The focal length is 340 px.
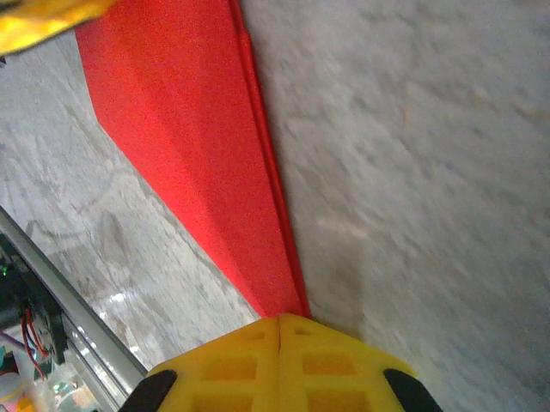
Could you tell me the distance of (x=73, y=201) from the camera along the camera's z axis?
0.642ft

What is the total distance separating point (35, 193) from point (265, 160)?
0.248 metres

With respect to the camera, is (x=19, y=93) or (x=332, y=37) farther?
(x=19, y=93)

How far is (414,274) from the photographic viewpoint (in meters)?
0.066

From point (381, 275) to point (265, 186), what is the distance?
34mm

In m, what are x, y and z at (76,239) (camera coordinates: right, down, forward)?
(-0.126, 0.021, 0.210)

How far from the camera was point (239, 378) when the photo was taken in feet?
0.235

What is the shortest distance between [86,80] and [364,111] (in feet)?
0.431

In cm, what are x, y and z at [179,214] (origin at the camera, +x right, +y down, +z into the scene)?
(-3.4, 0.3, 11.8)

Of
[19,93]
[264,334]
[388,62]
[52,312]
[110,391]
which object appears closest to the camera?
[388,62]

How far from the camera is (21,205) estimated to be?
0.974 ft

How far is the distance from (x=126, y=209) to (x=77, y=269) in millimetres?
111

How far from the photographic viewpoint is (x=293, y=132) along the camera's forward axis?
77mm

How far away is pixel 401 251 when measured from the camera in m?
0.067

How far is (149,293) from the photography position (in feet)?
0.508

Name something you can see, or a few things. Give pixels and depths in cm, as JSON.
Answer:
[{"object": "paper", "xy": [189, 129], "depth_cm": 9.9}]

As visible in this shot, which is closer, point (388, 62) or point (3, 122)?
point (388, 62)

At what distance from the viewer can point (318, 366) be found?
0.237 ft
